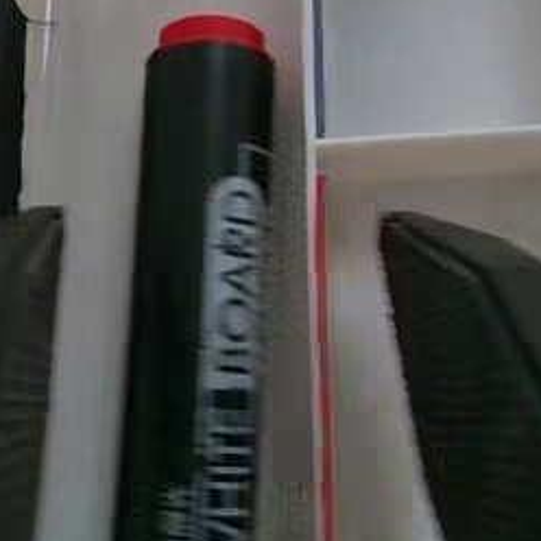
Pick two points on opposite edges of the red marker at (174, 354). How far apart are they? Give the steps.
Physical span: about 1.7 cm
Edge pixels: (128, 352), (261, 358)
Span in the image = sqrt((261 - 128)^2 + (358 - 352)^2) = 133 px
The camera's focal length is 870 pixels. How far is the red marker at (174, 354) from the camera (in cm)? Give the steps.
Depth = focal length * physical span / span in the image = 870 * 1.7 / 133 = 11.1 cm
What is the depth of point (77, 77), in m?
0.14
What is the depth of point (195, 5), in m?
0.14
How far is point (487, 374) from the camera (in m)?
0.07
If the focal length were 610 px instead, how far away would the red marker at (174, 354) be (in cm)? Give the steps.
Depth = focal length * physical span / span in the image = 610 * 1.7 / 133 = 7.8 cm
